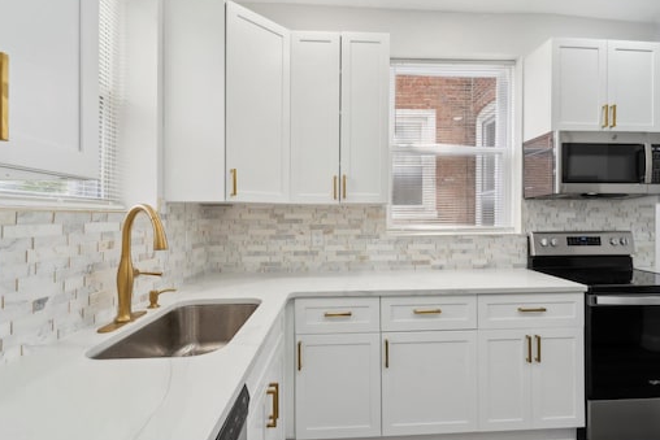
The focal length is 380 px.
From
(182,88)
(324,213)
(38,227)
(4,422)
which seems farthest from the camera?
(324,213)

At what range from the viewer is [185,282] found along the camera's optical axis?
2.26 m

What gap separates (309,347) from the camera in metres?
2.02

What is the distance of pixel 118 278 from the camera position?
1455 millimetres

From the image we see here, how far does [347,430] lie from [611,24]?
10.7ft

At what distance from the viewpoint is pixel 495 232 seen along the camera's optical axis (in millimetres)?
2633

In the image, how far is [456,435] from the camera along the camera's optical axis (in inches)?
81.6

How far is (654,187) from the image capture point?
222cm

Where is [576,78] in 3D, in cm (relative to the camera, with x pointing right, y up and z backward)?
(156, 90, -227)

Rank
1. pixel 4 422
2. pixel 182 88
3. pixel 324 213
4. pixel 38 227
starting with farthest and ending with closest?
1. pixel 324 213
2. pixel 182 88
3. pixel 38 227
4. pixel 4 422

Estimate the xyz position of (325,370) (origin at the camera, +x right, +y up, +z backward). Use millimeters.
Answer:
(-17, -797, -2017)

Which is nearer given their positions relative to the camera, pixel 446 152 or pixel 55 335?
pixel 55 335

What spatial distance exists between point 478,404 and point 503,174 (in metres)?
1.58

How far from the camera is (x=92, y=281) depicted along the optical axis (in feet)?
4.75

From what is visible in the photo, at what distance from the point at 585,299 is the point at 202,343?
201cm

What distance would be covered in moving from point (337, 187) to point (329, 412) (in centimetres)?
124

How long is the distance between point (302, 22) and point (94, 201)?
1783mm

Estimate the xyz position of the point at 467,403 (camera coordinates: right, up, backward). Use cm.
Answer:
(75, -100, -202)

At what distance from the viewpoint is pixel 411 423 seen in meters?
2.02

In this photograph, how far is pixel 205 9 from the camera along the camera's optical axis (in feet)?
6.50

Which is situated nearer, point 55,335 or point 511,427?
point 55,335

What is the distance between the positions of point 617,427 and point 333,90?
8.17ft

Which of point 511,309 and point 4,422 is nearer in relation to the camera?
point 4,422
